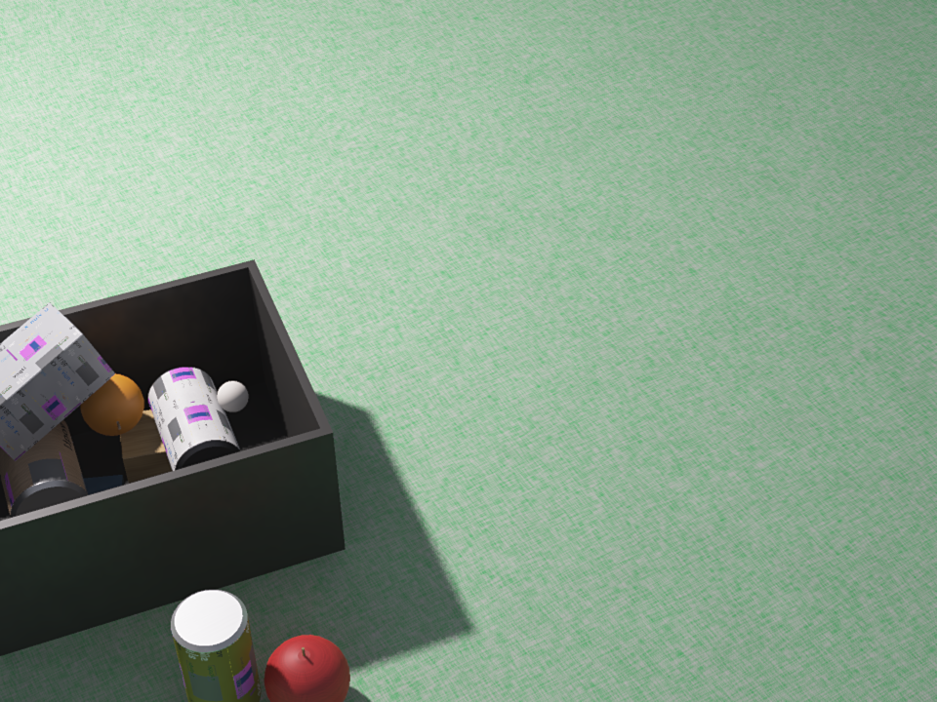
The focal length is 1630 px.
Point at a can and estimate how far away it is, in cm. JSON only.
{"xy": [190, 417], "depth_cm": 154.8}
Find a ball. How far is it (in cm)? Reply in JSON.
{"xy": [232, 396], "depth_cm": 157.1}
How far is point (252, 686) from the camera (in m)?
1.448
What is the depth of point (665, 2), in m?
2.305
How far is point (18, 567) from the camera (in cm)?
145.1
